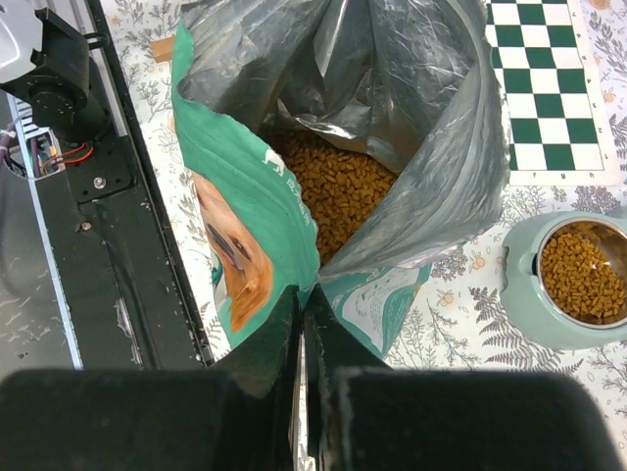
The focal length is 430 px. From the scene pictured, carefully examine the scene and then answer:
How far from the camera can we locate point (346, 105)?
22.6 centimetres

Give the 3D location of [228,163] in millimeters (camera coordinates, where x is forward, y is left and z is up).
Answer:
(131, 26, 22)

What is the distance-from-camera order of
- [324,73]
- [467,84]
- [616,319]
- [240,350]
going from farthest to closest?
[616,319]
[324,73]
[467,84]
[240,350]

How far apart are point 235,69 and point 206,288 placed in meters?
0.355

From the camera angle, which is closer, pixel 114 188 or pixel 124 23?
pixel 114 188

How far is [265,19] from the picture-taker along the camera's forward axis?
16.0 centimetres

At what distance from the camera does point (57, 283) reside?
1.550 feet

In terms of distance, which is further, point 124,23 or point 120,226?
point 124,23

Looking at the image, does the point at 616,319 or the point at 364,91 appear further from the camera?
the point at 616,319

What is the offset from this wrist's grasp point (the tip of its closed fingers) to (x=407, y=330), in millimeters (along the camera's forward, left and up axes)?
(327, -108, -86)

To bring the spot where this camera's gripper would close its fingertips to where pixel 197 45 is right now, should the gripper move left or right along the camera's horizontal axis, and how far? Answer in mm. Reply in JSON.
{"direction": "left", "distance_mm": 36}

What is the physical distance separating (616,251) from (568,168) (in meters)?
0.124

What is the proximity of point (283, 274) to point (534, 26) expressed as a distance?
63.9 centimetres

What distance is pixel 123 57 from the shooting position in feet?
1.844

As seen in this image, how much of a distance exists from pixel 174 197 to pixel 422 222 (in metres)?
0.422

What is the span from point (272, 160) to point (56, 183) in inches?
19.16

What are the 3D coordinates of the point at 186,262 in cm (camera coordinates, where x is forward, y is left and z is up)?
(48.8, 14.7, -3.1)

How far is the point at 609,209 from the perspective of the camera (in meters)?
0.527

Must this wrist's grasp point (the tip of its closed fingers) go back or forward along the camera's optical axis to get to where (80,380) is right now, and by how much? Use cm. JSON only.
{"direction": "back", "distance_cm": 11.6}

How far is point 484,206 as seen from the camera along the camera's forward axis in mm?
143

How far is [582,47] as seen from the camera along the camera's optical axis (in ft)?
1.945

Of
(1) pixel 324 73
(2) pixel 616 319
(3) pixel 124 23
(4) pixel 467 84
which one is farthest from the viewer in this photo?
(3) pixel 124 23

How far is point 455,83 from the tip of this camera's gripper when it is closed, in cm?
10.6

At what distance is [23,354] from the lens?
0.449 m

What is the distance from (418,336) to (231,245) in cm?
36.6

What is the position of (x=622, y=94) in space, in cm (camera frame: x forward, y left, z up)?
(57.5, -41.6, 18.9)

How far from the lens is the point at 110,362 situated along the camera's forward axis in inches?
17.74
